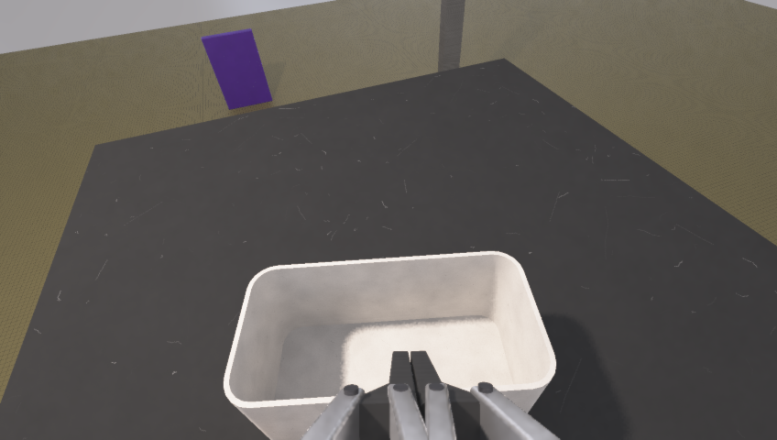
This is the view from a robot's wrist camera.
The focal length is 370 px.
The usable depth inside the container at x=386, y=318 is 8.7 centimetres.
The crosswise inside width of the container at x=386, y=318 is 9.2 centimetres.
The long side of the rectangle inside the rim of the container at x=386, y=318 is 18.8 centimetres.
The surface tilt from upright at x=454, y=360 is 90°.
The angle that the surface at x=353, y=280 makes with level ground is 90°.
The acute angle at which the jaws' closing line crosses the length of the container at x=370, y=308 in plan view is 2°.
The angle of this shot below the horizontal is 46°.
